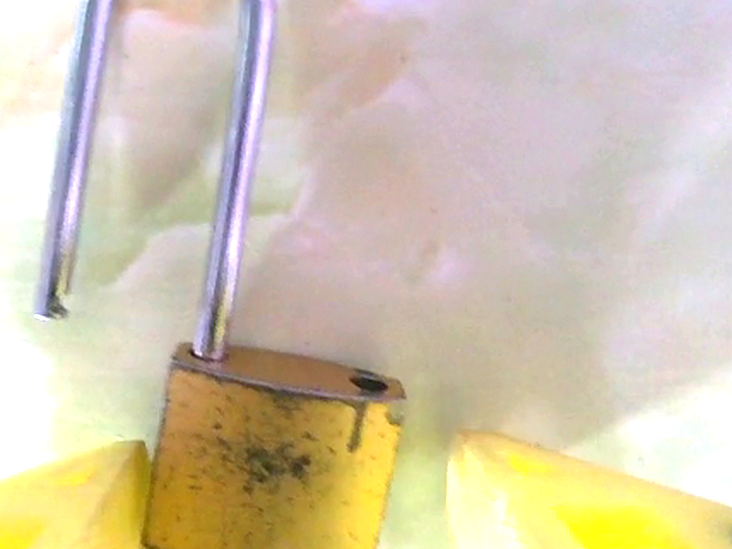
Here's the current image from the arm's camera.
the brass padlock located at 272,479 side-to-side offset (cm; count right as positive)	-0.4
